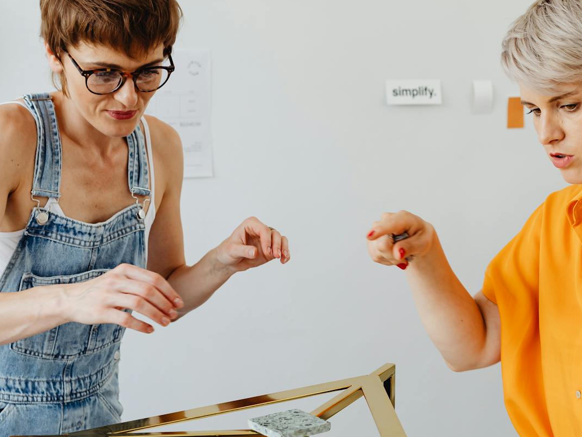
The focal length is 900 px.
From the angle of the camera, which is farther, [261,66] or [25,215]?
[261,66]

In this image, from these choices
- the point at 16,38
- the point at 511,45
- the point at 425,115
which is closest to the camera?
the point at 511,45

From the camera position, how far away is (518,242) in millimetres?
1632

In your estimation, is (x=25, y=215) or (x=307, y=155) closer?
(x=25, y=215)

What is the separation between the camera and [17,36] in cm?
250

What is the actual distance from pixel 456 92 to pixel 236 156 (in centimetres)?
79

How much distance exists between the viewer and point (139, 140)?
1612mm

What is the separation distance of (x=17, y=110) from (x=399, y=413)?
1.95 meters

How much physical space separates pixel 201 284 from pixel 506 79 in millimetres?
1700

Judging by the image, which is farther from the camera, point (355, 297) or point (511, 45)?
point (355, 297)

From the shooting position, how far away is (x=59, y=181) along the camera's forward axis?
1476 millimetres

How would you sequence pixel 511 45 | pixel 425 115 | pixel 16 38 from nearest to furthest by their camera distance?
pixel 511 45 → pixel 16 38 → pixel 425 115

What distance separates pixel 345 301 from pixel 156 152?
4.49 ft

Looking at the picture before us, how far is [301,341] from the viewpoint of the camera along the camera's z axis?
288 centimetres

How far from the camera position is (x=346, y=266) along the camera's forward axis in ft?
9.55

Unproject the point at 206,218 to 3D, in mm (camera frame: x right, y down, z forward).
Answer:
(-255, 1, 2733)

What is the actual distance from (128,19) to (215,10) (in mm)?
1362

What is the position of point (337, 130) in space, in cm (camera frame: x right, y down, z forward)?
(15, -28, 285)

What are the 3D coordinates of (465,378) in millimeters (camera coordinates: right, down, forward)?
(608, 555, 3080)

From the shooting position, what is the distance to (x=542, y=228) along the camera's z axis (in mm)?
1594

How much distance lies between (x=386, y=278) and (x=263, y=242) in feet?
4.74

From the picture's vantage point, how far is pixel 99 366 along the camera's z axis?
156 centimetres

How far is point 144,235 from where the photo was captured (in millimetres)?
1615
